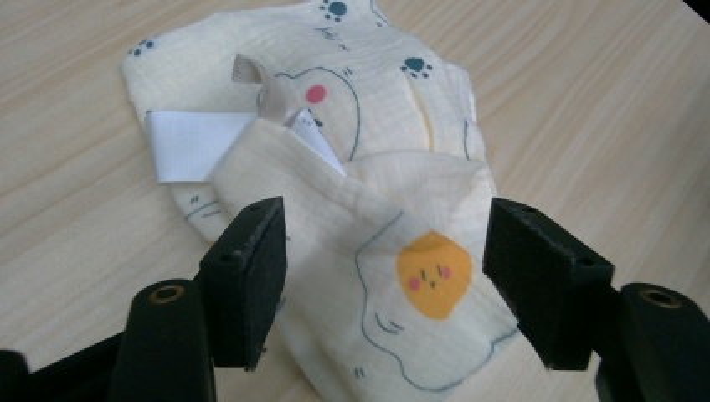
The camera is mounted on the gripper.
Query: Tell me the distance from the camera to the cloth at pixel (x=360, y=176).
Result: 14.5 cm
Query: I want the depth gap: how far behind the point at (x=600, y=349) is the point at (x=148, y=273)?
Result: 8.5 cm
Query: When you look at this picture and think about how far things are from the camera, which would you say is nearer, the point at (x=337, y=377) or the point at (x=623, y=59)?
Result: The point at (x=337, y=377)
